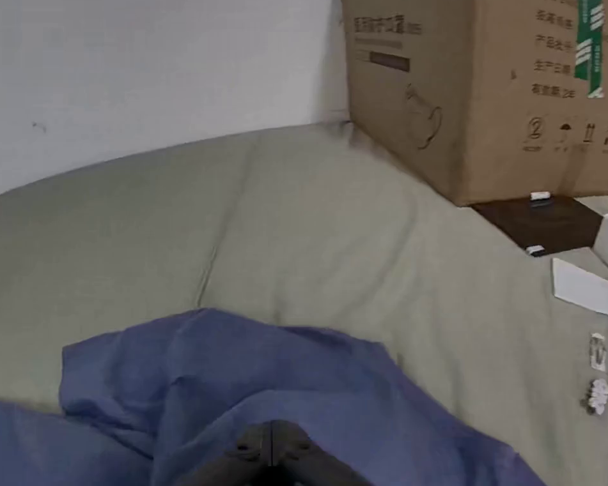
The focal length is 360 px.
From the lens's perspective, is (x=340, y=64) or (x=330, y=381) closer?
(x=330, y=381)

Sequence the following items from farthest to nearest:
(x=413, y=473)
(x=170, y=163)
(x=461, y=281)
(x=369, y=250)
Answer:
(x=170, y=163) > (x=369, y=250) > (x=461, y=281) > (x=413, y=473)

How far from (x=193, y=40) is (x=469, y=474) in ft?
3.53

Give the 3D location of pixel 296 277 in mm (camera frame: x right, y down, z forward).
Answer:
(-9, 42, 443)

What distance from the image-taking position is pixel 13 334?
1.211 feet

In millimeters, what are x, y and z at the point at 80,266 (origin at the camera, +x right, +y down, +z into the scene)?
(-348, 31, 495)

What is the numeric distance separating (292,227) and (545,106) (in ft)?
1.60

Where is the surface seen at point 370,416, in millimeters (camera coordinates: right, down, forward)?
(54, 131, 256)

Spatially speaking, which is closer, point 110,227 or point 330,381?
point 330,381

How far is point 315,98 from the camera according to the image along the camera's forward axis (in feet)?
3.44

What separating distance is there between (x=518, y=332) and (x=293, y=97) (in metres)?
0.90

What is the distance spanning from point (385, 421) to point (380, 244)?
0.28 m

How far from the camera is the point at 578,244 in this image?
479 mm

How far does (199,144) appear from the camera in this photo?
969 millimetres

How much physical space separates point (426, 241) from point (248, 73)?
74.6 centimetres

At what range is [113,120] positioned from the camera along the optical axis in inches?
36.50

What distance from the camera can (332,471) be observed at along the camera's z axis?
7.4 cm

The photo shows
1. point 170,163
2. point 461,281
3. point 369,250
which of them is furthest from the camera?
point 170,163

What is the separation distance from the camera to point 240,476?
2.87 inches

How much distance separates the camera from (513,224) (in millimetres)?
532

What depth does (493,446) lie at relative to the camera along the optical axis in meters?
0.23

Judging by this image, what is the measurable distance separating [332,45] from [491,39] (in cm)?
62.3
